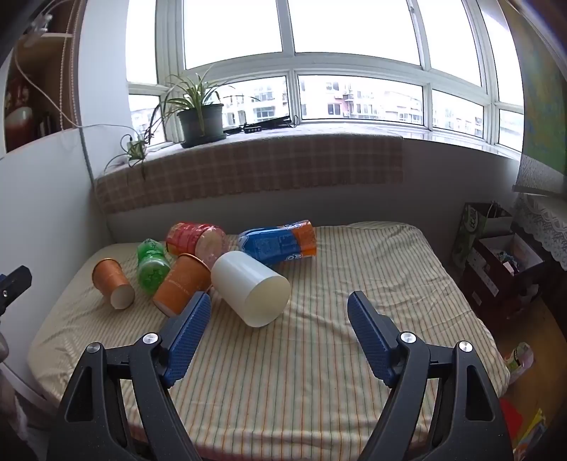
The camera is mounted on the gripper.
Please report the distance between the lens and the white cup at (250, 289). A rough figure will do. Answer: It's 23 cm away.
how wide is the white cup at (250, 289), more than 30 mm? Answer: yes
